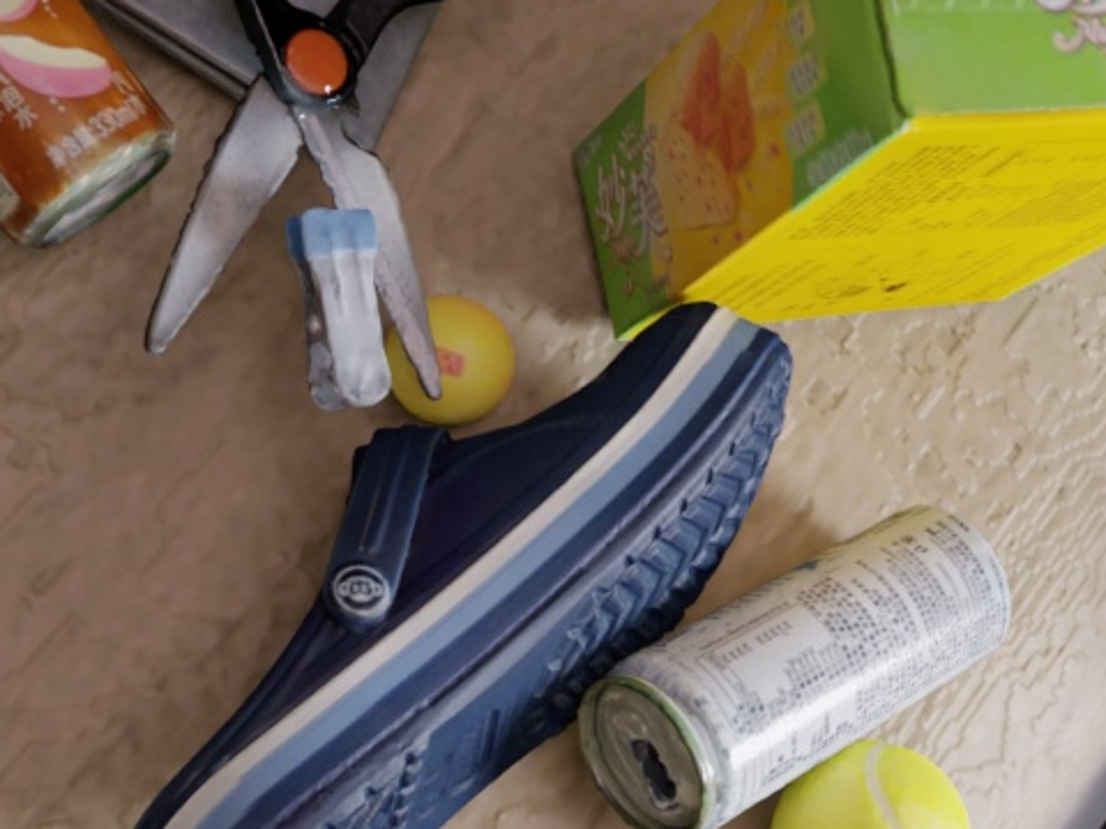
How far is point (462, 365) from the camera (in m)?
0.636
